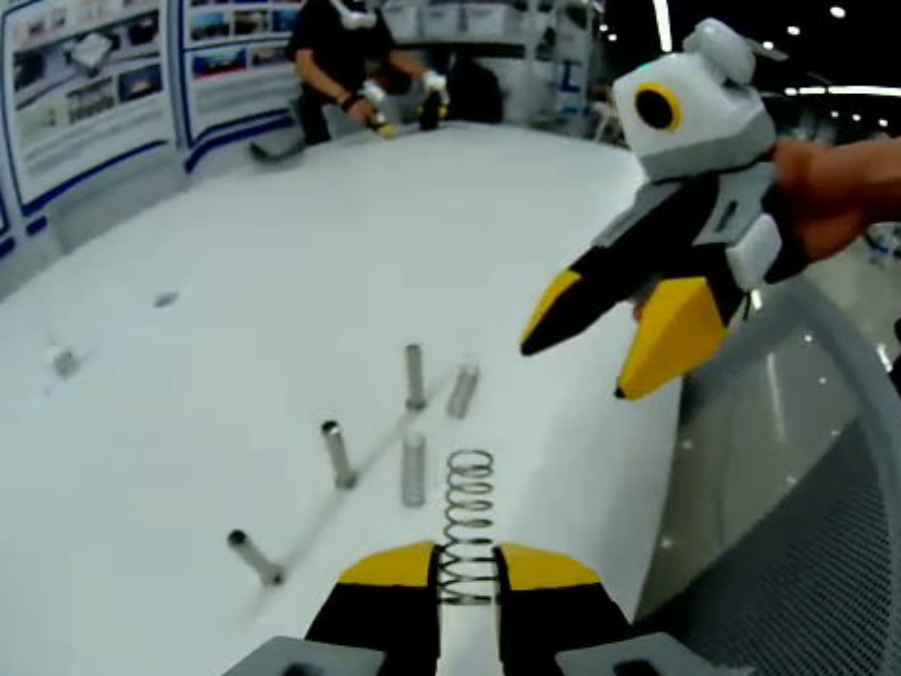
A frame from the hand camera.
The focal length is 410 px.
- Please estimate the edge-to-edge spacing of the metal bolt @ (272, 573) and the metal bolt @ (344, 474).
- Approx. 7.0 cm.
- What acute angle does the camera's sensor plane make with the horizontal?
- Approx. 52°.
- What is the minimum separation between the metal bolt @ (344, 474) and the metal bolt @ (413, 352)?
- Approx. 7.1 cm.
